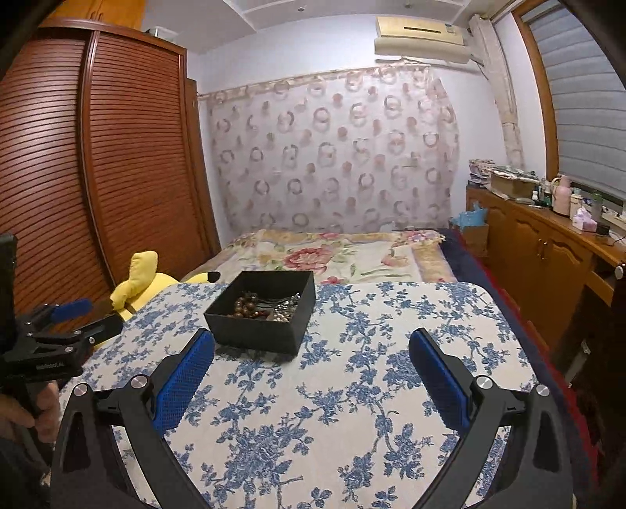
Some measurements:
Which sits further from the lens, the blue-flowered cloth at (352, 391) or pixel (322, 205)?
Pixel (322, 205), it's more distant.
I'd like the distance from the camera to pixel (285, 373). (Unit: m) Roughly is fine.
Maybe 0.27 m.
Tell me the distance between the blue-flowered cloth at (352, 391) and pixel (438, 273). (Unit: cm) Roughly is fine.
Somewhere around 90 cm.
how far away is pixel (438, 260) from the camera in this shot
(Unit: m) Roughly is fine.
1.08 m.
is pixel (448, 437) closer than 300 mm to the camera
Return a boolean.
True
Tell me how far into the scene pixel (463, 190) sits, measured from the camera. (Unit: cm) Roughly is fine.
Pixel (463, 190) sits about 186 cm away.
